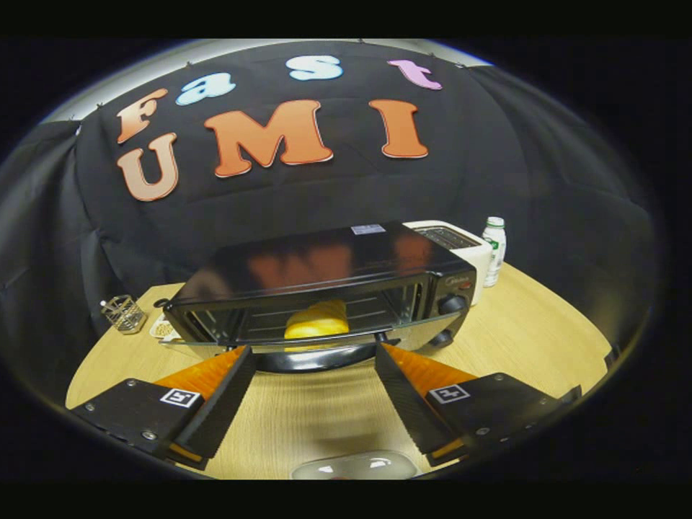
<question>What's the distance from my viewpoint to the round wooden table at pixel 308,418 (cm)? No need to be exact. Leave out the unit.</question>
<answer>23</answer>
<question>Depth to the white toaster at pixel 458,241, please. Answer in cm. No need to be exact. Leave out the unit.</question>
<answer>45</answer>
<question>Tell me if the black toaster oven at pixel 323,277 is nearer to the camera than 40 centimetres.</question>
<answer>Yes</answer>
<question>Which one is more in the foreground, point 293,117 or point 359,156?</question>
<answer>point 293,117</answer>
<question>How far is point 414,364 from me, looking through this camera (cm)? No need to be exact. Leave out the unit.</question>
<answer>11</answer>
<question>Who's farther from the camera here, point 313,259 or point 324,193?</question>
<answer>point 324,193</answer>
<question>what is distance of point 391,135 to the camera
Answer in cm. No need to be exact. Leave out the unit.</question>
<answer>69</answer>
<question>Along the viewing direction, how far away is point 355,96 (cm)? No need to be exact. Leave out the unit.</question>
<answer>60</answer>
